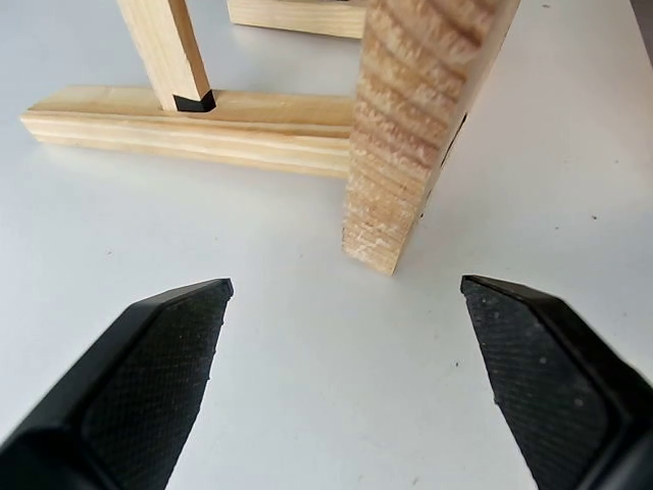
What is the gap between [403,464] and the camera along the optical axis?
96 mm

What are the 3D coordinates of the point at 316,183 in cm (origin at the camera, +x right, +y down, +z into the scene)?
(-1.0, -4.5, 16.9)

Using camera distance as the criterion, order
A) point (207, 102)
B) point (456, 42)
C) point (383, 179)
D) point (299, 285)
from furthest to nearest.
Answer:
point (207, 102), point (299, 285), point (383, 179), point (456, 42)

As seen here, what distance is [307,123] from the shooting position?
0.168m

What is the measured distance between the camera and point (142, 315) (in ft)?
0.213

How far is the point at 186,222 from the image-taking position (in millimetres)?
156

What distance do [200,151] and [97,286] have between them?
0.297 feet

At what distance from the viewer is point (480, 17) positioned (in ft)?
0.192

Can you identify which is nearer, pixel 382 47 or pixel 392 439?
pixel 382 47

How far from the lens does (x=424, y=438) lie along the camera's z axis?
9.9 cm

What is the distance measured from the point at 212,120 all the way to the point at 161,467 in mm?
165

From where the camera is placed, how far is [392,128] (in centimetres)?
8.4

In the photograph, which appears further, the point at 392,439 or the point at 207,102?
the point at 207,102

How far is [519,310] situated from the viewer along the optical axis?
0.070 meters

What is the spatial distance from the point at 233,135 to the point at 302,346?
0.121 m

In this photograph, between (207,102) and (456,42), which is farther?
(207,102)

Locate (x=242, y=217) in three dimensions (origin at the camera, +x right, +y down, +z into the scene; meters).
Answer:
(-0.047, -0.024, 0.156)

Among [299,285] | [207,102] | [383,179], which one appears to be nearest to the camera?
[383,179]

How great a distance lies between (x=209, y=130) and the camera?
16.9cm

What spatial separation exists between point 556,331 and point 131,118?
22.1cm

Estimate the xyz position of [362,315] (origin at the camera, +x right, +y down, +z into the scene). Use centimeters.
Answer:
(1.1, 2.1, 12.4)

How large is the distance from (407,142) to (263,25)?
0.276m

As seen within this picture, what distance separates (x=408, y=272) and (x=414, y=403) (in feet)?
0.174
